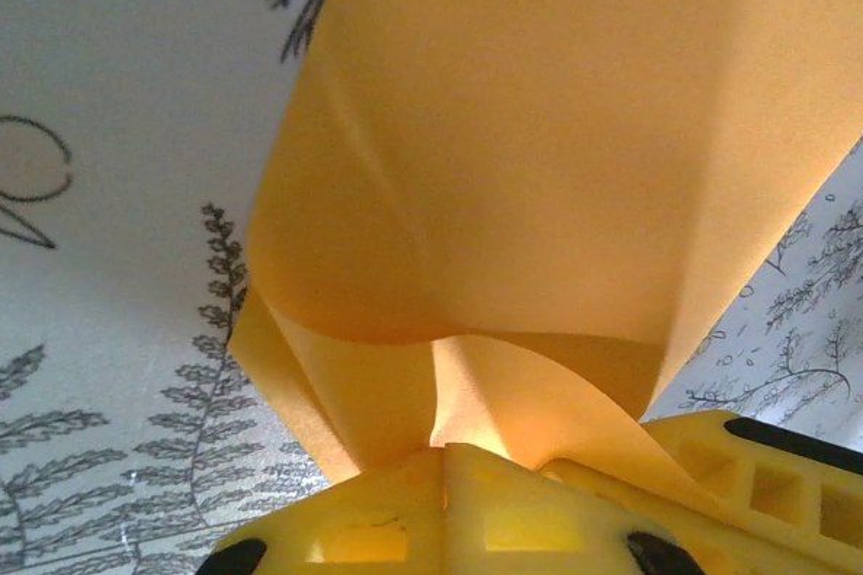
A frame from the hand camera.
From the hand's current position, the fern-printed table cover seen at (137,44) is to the left.
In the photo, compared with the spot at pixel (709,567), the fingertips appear higher.
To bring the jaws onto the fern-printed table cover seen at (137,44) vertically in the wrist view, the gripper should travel 6.8 centimetres up.
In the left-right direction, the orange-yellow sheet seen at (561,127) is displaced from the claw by 1.4 centimetres to the right.
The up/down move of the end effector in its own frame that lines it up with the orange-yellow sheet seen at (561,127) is 5.6 centimetres up.
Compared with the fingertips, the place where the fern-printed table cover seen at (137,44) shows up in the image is higher.
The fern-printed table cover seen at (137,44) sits 4.6 centimetres from the camera.
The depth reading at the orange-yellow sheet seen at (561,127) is 7.3 centimetres.
